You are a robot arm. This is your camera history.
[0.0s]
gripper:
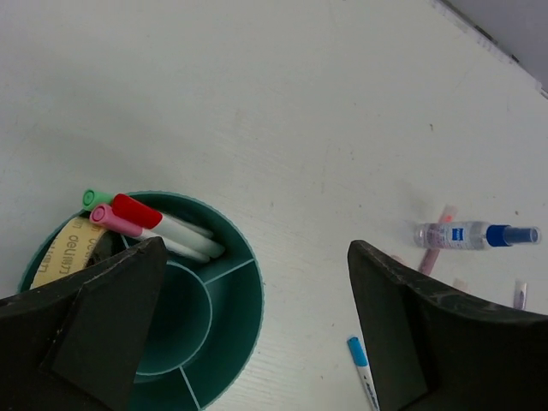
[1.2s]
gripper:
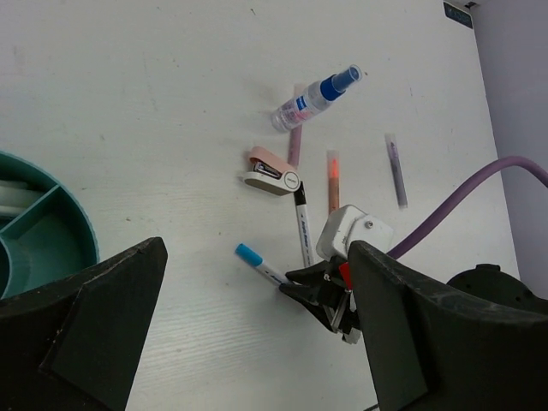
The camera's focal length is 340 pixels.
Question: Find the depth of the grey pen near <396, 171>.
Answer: Approximately 528 mm.

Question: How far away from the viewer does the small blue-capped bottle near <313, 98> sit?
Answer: Approximately 358 mm.

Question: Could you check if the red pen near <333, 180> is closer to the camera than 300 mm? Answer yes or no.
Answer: No.

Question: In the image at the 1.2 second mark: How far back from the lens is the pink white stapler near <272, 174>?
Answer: Approximately 388 mm.

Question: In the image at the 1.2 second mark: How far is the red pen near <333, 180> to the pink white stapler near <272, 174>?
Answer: Approximately 107 mm.

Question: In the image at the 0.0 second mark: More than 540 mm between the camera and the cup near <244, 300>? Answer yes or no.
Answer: No.

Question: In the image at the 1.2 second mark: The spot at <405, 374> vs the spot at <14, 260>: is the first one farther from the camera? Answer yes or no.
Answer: No.

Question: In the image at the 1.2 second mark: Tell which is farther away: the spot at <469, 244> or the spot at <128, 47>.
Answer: The spot at <469, 244>.

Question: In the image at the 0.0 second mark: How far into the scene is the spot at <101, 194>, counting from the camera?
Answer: Approximately 183 mm.

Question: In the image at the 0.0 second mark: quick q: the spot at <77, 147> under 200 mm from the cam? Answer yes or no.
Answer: No.

